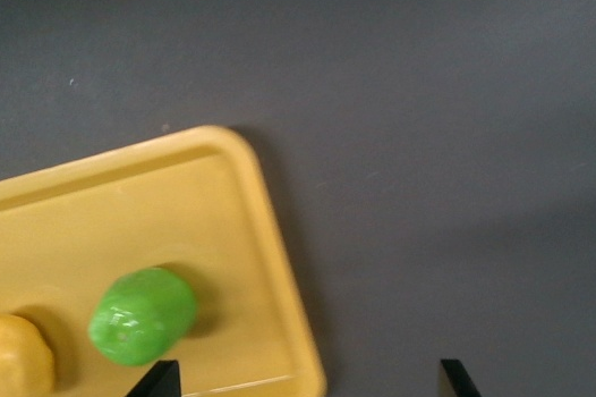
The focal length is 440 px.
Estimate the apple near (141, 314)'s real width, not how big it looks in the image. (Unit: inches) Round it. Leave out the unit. 3
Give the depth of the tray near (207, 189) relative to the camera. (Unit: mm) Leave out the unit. 358
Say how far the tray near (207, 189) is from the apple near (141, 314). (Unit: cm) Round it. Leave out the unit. 11
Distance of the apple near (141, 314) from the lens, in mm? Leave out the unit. 318
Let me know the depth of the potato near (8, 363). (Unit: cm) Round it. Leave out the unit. 36
